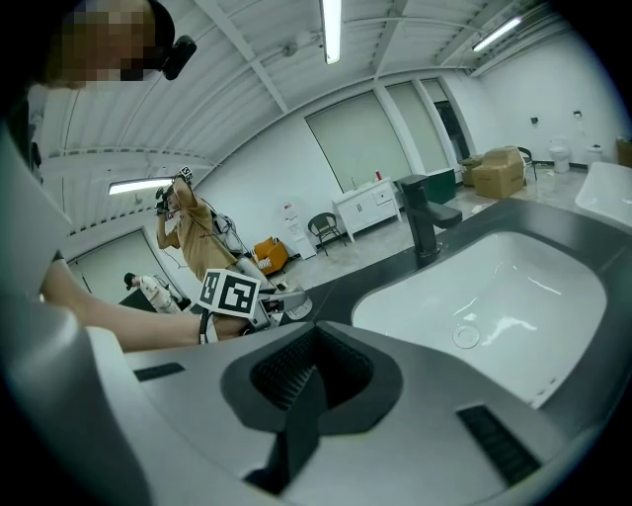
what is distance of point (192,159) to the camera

approx. 2.02 m

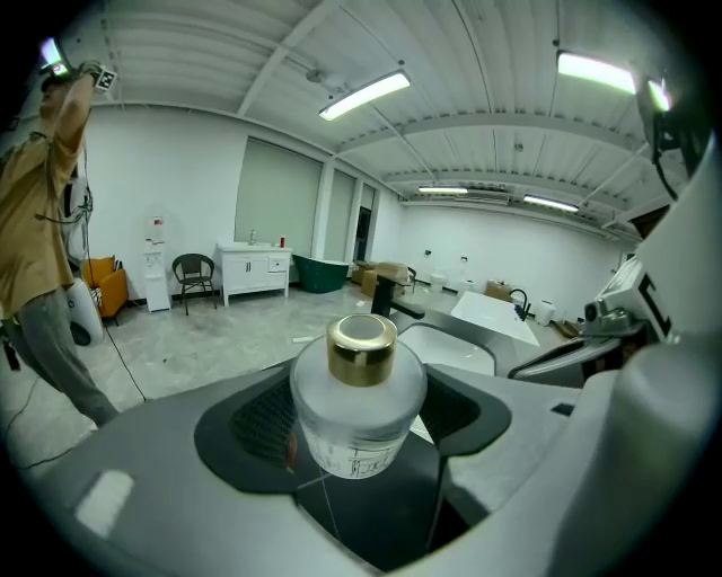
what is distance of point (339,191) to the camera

approx. 3.51 m

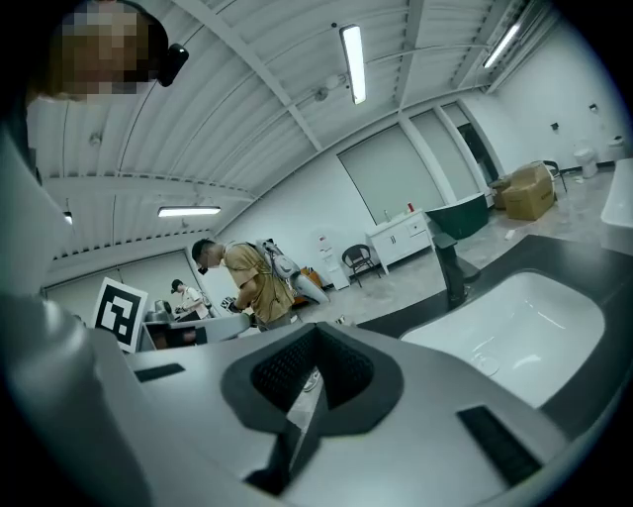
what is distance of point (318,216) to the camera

approx. 3.07 m

